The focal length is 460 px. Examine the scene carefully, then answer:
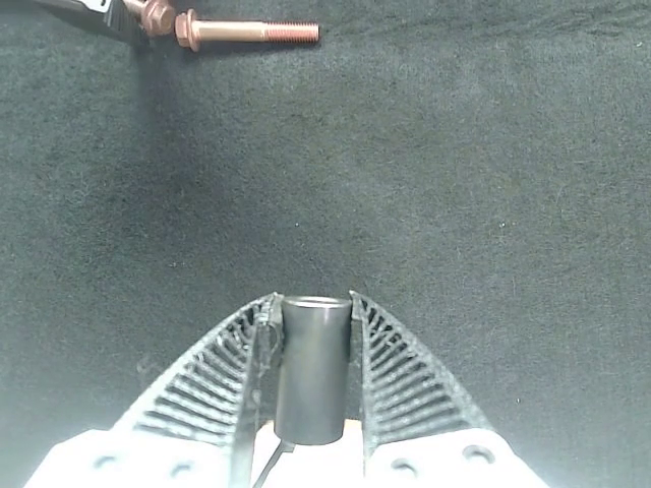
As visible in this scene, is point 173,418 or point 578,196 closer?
point 173,418

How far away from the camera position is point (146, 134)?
0.253 m

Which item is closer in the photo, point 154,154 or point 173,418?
point 173,418

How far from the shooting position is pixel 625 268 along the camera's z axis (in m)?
0.238

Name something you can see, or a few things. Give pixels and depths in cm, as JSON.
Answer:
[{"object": "dark sleeve", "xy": [312, 371], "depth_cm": 12.1}]

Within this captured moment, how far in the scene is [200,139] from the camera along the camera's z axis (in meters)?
0.252

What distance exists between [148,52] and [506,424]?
0.907 ft

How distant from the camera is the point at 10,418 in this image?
24.2 cm

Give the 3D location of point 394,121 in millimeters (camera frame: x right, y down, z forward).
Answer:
(30, -67, 249)

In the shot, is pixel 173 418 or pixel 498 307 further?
pixel 498 307

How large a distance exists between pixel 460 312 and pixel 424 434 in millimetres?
160

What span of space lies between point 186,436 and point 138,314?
0.590 ft

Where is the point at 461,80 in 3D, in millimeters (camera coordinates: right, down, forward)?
(67, -89, 250)

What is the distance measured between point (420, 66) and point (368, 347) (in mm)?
190

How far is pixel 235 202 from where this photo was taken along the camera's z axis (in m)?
0.248

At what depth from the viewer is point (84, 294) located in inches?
9.71

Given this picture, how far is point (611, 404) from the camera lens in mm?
232

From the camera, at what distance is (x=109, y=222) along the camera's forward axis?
25.0 centimetres
